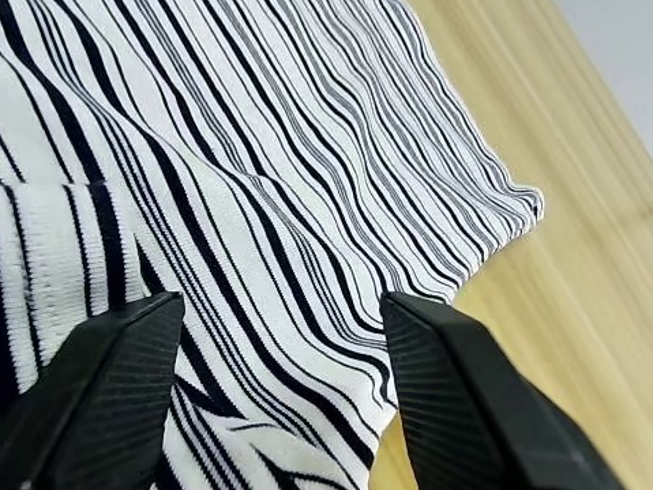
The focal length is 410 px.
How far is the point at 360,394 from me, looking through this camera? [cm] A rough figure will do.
13
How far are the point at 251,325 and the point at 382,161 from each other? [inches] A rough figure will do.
5
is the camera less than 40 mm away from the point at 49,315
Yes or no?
no
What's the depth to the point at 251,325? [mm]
118
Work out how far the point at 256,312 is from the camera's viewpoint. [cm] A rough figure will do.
12
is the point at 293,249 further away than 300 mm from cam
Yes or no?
no
